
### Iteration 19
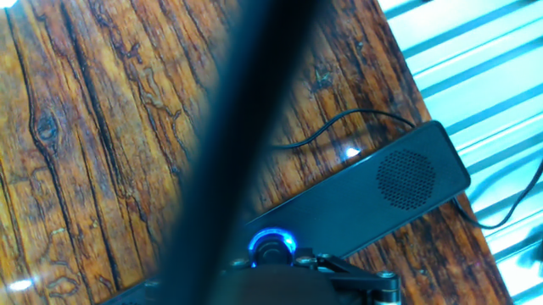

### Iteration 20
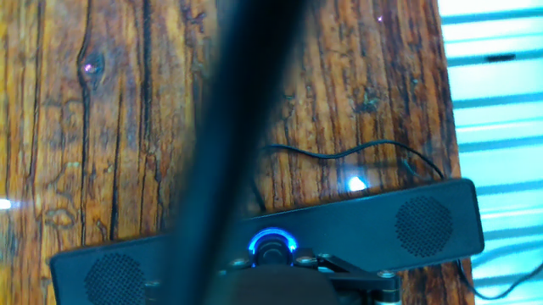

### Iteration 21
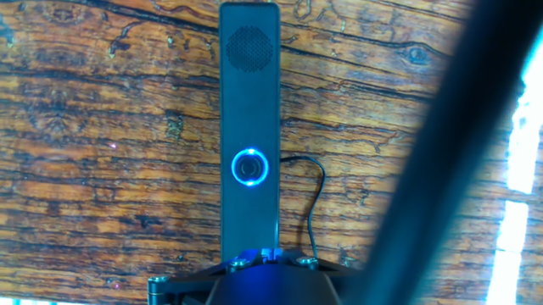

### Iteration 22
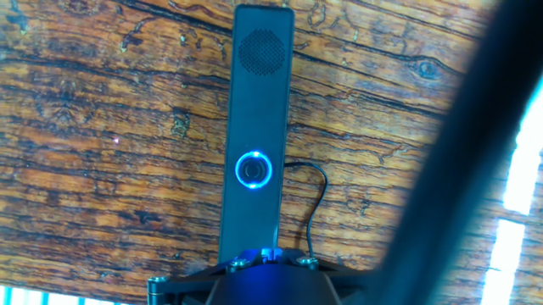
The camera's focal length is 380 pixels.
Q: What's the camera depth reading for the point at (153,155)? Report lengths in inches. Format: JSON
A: {"result_in": 16.6}
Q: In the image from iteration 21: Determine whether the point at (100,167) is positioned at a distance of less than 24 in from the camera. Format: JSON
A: {"result": true}
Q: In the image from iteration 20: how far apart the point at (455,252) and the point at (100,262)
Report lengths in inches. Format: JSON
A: {"result_in": 10.3}
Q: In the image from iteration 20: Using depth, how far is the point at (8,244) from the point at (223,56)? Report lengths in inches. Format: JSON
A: {"result_in": 9.6}
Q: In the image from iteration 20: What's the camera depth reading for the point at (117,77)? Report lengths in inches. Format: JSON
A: {"result_in": 13.4}
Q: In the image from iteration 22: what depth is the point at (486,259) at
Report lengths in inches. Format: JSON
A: {"result_in": 17.9}
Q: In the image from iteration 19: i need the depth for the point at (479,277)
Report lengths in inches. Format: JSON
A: {"result_in": 13.2}
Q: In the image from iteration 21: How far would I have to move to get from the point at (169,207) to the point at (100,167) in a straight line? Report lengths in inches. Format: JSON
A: {"result_in": 3.4}
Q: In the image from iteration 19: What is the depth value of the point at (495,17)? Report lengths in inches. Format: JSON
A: {"result_in": 13.9}
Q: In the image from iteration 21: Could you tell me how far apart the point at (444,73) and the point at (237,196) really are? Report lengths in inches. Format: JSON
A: {"result_in": 10.6}
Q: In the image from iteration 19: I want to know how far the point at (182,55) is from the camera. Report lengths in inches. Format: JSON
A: {"result_in": 13.5}
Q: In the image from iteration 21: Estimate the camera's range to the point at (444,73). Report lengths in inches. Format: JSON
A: {"result_in": 17.0}
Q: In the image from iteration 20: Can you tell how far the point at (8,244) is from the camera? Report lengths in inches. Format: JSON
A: {"result_in": 12.7}
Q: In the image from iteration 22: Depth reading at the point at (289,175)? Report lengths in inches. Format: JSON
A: {"result_in": 17.1}
